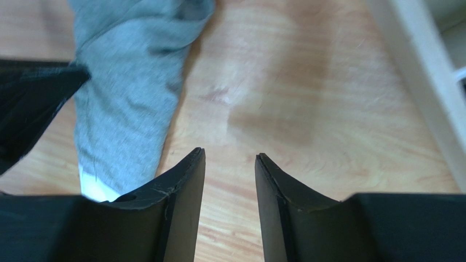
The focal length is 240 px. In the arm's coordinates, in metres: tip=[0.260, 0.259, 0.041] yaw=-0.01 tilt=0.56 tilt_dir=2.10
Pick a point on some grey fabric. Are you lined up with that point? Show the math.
Grey fabric: pixel (136, 34)
Spot straight below the gripper: (240, 139)
Error right in the image ~ -0.061 m
Error up in the image ~ 0.073 m
Image right, in the arm's axes = (cos(yaw), sin(yaw)) = (cos(-0.01), sin(-0.01)) = (1.000, -0.010)
Image up, in the arm's axes = (-sin(yaw), cos(yaw)) = (0.010, 1.000)
Move = error right * image right + error up * image up = -0.061 * (1.000, -0.010) + 0.073 * (0.010, 1.000) = (-0.060, 0.074) m
Goal = tip + move = (0.260, 0.259) + (-0.060, 0.074) = (0.200, 0.333) m
Distance to move = sqrt((-0.060)**2 + 0.074**2) = 0.095 m
Lined up (within 0.02 m)? 0.095 >= 0.02, so no
